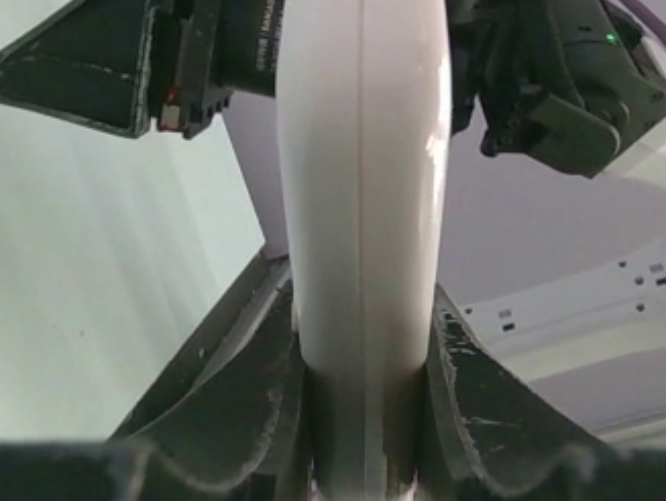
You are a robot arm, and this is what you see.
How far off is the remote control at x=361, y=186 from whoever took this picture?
About 0.083 m.

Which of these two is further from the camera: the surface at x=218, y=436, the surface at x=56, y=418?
It would be the surface at x=56, y=418.

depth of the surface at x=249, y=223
Looks like 0.799 m.

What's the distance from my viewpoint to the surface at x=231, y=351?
Close to 0.648 m.

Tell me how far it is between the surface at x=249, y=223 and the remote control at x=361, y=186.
My estimate is 0.722 m.

